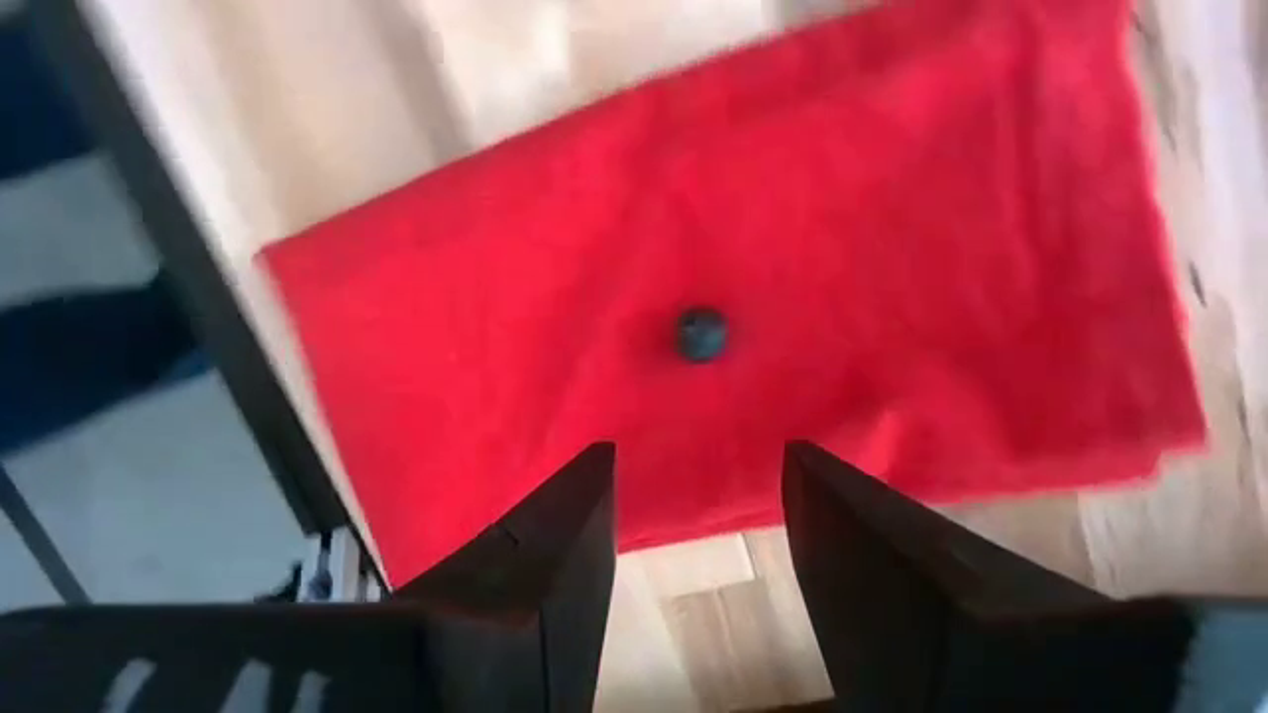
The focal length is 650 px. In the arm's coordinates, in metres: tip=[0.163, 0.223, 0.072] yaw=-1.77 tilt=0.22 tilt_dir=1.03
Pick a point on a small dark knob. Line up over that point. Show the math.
Small dark knob: at (702, 325)
Spot straight below the gripper: (737, 360)
Gap right in the picture ≈ -0.010 m
Gap up in the picture ≈ 0.009 m
Picture right, in the arm's axes = (cos(yaw), sin(yaw)) = (cos(-1.77), sin(-1.77)) = (-0.198, -0.980)
Picture up, in the arm's axes = (-sin(yaw), cos(yaw)) = (0.980, -0.198)
Move = gap right · picture right + gap up · picture up = -0.010 · (-0.198, -0.980) + 0.009 · (0.980, -0.198) = (0.011, 0.008) m
Target = tip + move = (0.163, 0.223) + (0.011, 0.008) = (0.174, 0.231) m
Length of the move = √(0.011² + 0.008²) = 0.014 m
Lined up before moving (within 0.02 m)? 0.014 < 0.02, so yes
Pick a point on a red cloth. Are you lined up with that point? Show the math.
Red cloth: at (868, 185)
Spot straight below the gripper: (737, 360)
Gap right in the picture ≈ 0.029 m
Gap up in the picture ≈ 0.045 m
Picture right, in the arm's axes = (cos(yaw), sin(yaw)) = (cos(-1.77), sin(-1.77)) = (-0.198, -0.980)
Picture up, in the arm's axes = (-sin(yaw), cos(yaw)) = (0.980, -0.198)
Move = gap right · picture right + gap up · picture up = 0.029 · (-0.198, -0.980) + 0.045 · (0.980, -0.198) = (0.038, -0.037) m
Target = tip + move = (0.163, 0.223) + (0.038, -0.037) = (0.201, 0.186) m
Length of the move = √(0.038² + (-0.037)²) = 0.053 m
Lined up (within 0.02 m)? 0.053 ≥ 0.02, so no
